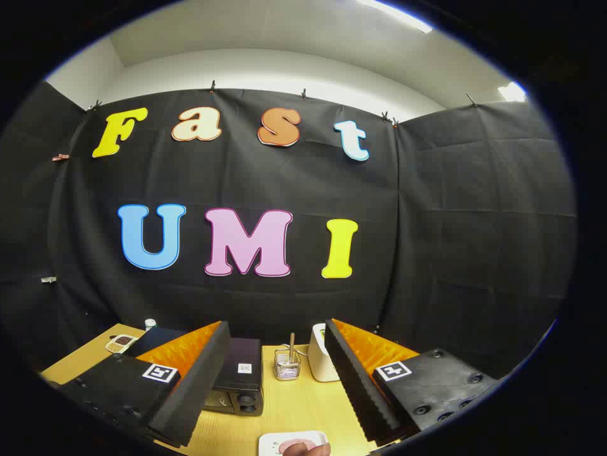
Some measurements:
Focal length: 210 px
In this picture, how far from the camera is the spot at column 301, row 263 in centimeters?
84.8 cm
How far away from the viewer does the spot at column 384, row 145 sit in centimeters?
101.7 cm
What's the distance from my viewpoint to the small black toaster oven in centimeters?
28.0 cm
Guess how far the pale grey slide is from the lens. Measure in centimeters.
not in frame
